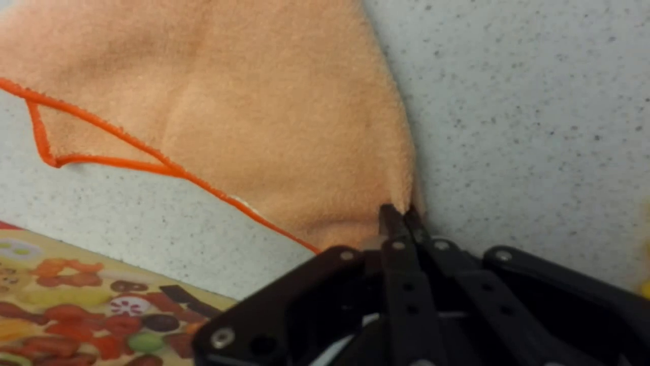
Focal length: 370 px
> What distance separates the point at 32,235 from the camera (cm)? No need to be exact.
Roughly 23 centimetres from the viewpoint.
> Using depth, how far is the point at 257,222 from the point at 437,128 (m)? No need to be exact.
0.10 metres or so.
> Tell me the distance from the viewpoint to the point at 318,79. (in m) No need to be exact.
The point at 318,79 sits about 0.17 metres away.
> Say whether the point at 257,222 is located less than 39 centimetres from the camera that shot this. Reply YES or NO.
YES
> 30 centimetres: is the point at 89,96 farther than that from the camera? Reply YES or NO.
NO
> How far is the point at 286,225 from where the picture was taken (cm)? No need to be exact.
19 centimetres from the camera.
